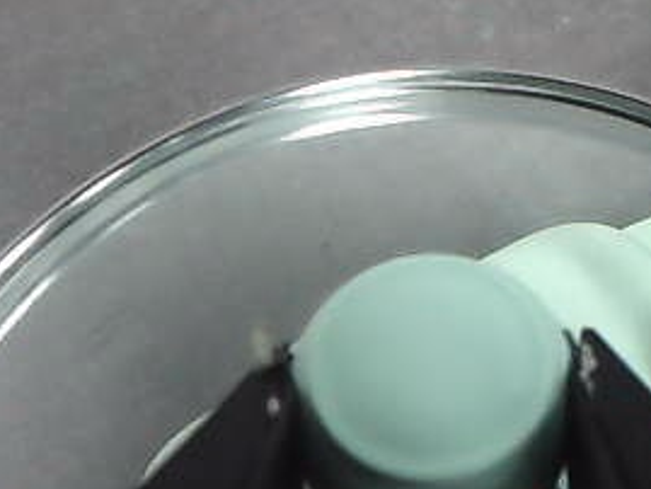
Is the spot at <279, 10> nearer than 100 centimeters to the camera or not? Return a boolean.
True
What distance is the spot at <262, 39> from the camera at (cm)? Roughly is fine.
50 centimeters from the camera.
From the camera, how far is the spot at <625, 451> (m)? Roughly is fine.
The depth is 0.09 meters.
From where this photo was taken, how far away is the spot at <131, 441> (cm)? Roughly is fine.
That's 18 centimeters.
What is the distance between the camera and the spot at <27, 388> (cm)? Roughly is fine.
About 17 centimeters.
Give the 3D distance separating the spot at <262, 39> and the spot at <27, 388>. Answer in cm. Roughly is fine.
Estimated: 35 centimeters.
